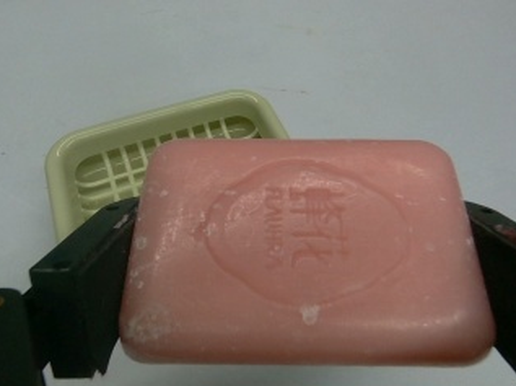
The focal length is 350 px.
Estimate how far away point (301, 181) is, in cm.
7.1
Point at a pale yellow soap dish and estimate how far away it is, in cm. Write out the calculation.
Pixel: (98, 157)
Edge pixels: (50, 193), (262, 98)
Span in the image = √((262 − 50)² + (193 − 98)²) = 232 px
Real span ≈ 12.0 cm
Depth = focal length × real span / span in the image = 350 × 12.0 / 232 = 18.1 cm
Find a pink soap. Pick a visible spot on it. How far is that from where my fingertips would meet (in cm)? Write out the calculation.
Where the fingertips would meet: at (289, 215), depth ≈ 11.2 cm
Pink soap: at (303, 264), depth ≈ 6.4 cm
Ahead = object depth − fingertip depth = 6.4 − 11.2 = -4.8 cm
Right of the fingertips ≈ -0.2 cm
Down from the fingertips ≈ 0.6 cm
Total distance = √(ahead² + right² + down²) = √((-4.8)² + (-0.2)² + 0.6²) = 4.8 cm
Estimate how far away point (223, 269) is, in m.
0.064
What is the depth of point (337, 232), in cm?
6.6
